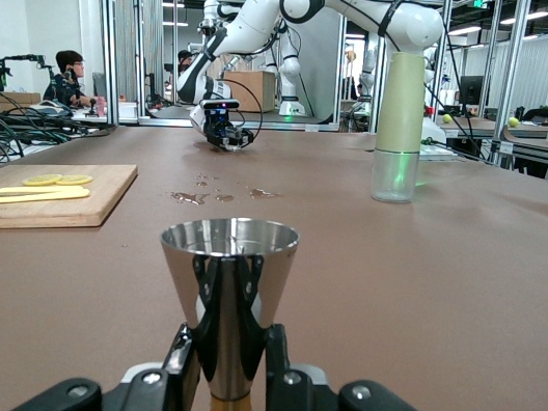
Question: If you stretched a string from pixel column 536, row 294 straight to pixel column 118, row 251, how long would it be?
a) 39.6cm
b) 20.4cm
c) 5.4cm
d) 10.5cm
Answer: a

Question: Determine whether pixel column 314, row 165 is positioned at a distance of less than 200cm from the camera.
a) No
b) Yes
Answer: b

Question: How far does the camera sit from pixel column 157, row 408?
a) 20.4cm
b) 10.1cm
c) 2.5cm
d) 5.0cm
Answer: b

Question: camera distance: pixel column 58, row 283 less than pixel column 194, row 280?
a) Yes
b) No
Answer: b

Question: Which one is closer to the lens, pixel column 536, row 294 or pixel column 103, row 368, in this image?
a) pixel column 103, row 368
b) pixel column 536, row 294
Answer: a

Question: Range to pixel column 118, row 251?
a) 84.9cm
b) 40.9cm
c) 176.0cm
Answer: b

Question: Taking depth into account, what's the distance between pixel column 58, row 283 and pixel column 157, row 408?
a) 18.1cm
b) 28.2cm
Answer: b

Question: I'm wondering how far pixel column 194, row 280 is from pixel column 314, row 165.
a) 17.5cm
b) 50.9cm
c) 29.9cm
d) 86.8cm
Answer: d

